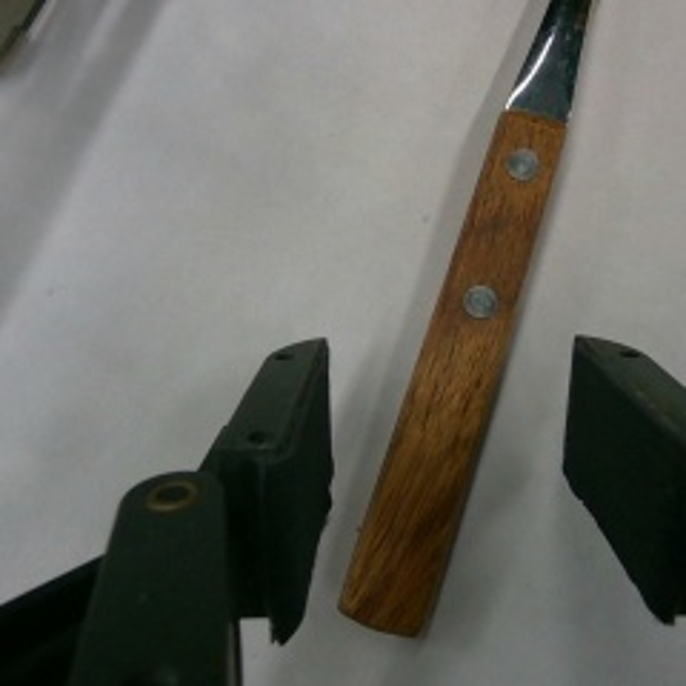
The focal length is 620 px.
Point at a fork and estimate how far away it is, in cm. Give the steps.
Location: (467, 355)
Edges: (437, 301), (516, 326)
Span in pixels = √((516 − 437)² + (326 − 301)²) = 83 px
Physical span ≈ 1.5 cm
Distance from the camera = focal length × physical span ÷ span in pixels = 620 × 1.5 ÷ 83 = 11.2 cm
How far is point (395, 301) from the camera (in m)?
0.125
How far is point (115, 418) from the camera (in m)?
0.124
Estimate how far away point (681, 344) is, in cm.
12.3
